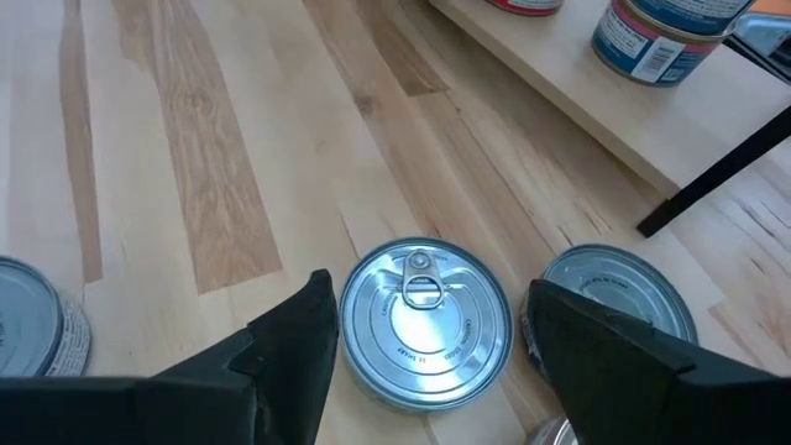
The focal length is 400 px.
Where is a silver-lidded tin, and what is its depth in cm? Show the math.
Position in the image: (427, 325)
Opposite edges: (414, 237), (439, 409)
Apparent span = sqrt((439 - 414)^2 + (409 - 237)^2) = 174 px
Actual span: about 8.5 cm
Depth = focal length * actual span / apparent span = 400 * 8.5 / 174 = 19.5 cm
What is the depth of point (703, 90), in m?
0.308
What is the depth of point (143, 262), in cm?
21.9
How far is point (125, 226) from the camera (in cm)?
22.8
